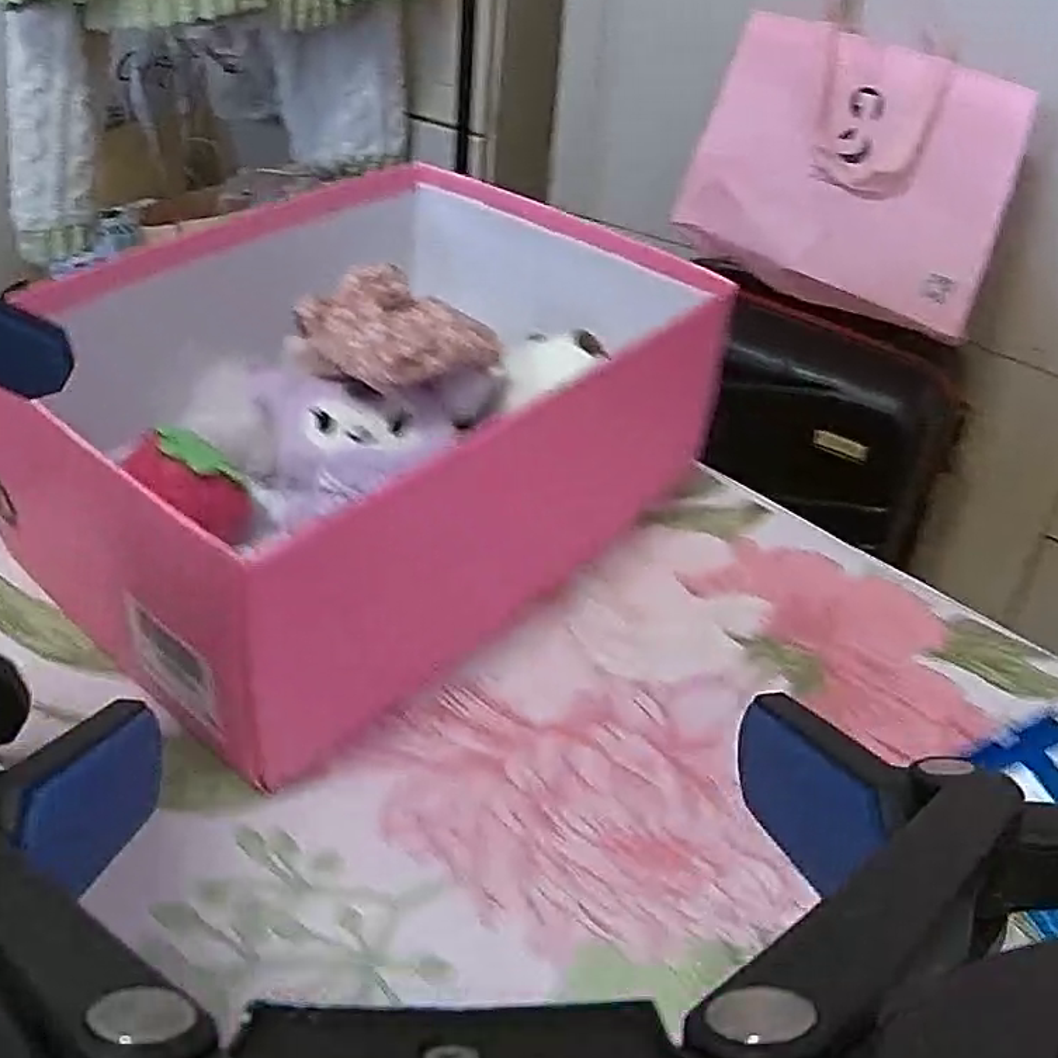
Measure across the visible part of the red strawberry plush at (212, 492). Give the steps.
True size ≈ 6.1 cm
Endpoints: (141, 441), (252, 521)
Size in pixels = √((252 - 141)² + (521 - 441)²) = 137 px
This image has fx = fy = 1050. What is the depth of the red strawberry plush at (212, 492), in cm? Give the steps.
Distance from the camera = focal length · true size / size in pixels = 1050 · 6.1 / 137 = 46.8 cm
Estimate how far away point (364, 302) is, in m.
0.437
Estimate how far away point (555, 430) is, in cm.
38.1
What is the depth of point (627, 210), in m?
1.215
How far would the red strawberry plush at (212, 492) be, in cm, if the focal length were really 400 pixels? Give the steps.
Distance from the camera = focal length · true size / size in pixels = 400 · 6.1 / 137 = 17.8 cm
